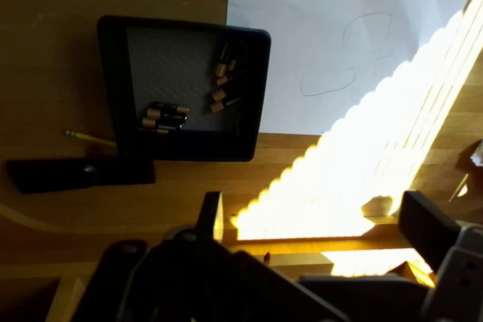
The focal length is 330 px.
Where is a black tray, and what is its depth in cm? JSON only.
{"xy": [171, 63], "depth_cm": 38.9}
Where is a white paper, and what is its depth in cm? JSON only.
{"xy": [285, 85], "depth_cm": 43.0}
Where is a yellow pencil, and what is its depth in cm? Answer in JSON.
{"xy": [88, 137], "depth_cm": 44.3}
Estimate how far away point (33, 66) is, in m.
0.381
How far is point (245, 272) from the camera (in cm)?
8.9
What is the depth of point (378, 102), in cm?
46.0
